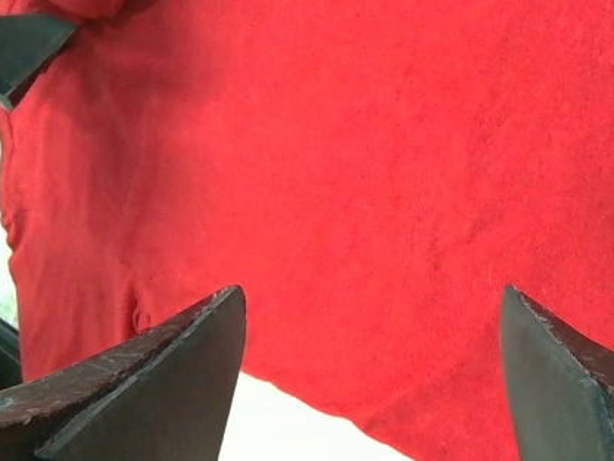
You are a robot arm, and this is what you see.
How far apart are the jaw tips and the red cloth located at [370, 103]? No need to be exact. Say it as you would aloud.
one hundred seventy-three millimetres
